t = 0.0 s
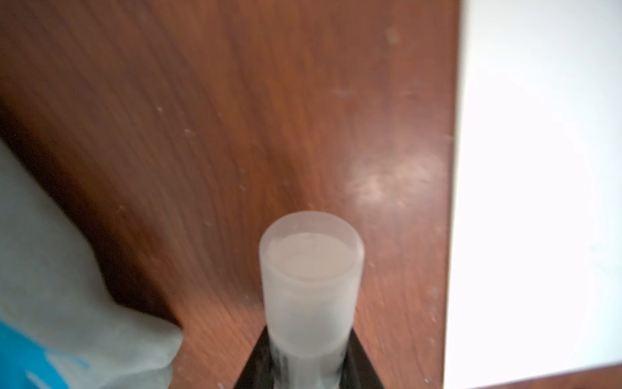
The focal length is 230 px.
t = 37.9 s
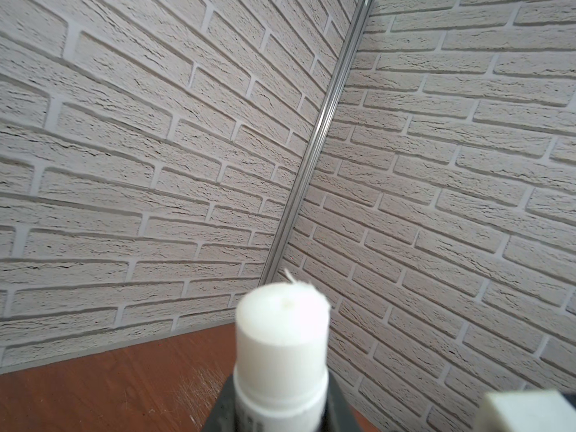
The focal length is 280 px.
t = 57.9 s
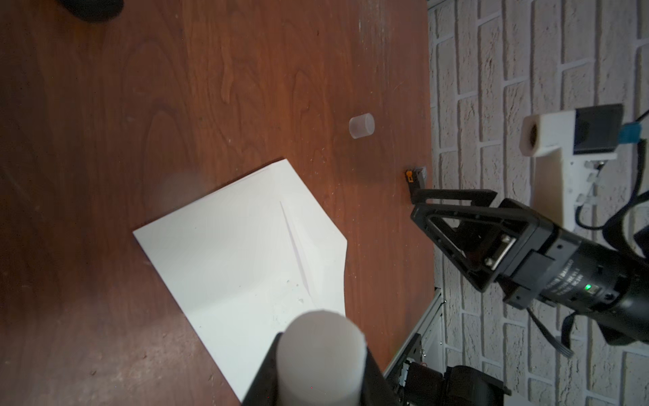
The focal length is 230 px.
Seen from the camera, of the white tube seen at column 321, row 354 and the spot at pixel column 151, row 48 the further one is the spot at pixel column 151, row 48.
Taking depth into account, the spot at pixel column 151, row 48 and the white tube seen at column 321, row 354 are 18 cm apart.
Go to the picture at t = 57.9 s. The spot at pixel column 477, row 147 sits 57 cm from the camera.
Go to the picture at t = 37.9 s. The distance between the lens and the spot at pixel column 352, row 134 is 78 cm.
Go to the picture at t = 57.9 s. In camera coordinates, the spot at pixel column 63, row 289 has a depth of 11 cm.
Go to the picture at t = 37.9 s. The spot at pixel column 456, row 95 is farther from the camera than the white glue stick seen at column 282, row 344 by 58 cm.
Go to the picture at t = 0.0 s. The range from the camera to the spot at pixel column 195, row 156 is 7 cm.
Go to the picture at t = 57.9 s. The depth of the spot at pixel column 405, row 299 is 46 cm.
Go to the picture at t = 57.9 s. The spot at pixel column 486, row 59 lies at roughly 54 cm from the camera.
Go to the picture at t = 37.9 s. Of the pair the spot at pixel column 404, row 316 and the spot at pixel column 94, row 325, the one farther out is the spot at pixel column 404, row 316.
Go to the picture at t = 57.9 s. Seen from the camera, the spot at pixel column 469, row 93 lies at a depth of 57 cm.
